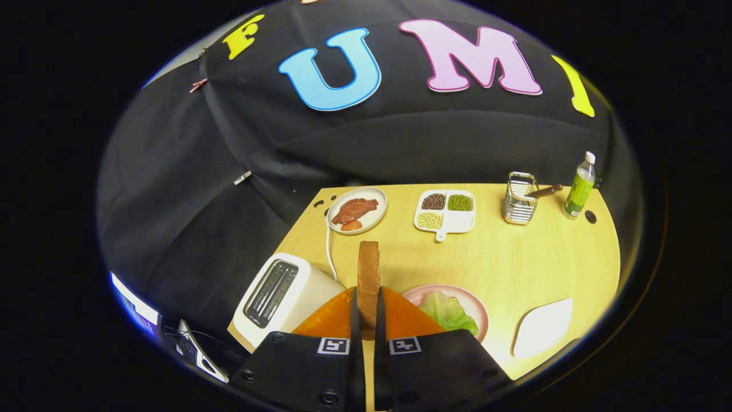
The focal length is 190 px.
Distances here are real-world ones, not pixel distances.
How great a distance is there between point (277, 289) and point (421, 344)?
0.874 ft

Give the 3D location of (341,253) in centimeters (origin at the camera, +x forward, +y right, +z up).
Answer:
(49.4, -8.0, -12.3)

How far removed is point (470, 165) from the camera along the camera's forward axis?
53.5 cm

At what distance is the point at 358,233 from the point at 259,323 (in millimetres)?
380

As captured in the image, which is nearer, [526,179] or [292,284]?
[292,284]

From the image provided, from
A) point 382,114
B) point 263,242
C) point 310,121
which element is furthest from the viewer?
point 263,242

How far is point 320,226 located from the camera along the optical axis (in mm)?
614

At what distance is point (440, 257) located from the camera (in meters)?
0.392

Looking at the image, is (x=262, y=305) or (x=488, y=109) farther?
(x=488, y=109)

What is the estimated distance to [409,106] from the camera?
44.7 centimetres

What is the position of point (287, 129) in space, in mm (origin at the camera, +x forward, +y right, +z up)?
(627, -332, 385)

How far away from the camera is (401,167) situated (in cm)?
63.7

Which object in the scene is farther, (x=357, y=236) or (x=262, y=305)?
(x=357, y=236)

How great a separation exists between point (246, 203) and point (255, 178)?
0.160 metres

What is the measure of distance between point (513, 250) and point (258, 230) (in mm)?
1028

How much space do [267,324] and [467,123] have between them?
2.260 feet

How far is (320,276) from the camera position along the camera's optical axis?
29.0cm

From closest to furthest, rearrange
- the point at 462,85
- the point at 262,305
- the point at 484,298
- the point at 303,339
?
1. the point at 303,339
2. the point at 262,305
3. the point at 484,298
4. the point at 462,85

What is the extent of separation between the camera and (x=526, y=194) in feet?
1.147

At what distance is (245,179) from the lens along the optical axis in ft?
2.542

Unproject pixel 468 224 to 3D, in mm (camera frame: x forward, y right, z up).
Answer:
(420, 241, -29)

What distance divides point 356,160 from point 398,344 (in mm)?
682

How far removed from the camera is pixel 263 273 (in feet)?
0.930
